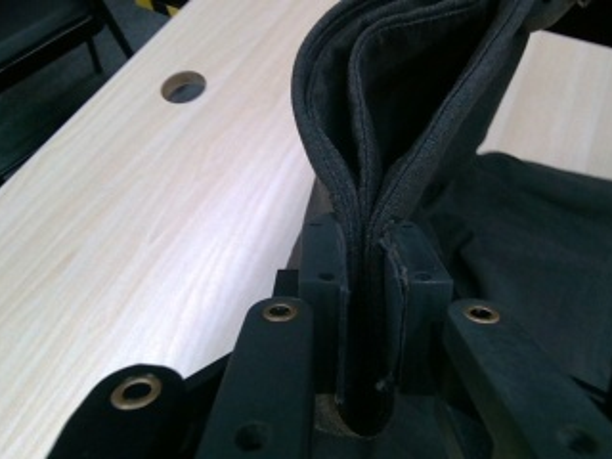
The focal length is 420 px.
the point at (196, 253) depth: 36 centimeters
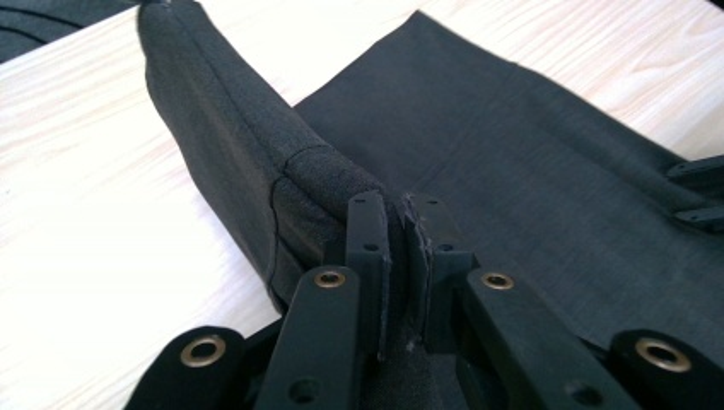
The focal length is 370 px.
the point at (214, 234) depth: 27 centimeters
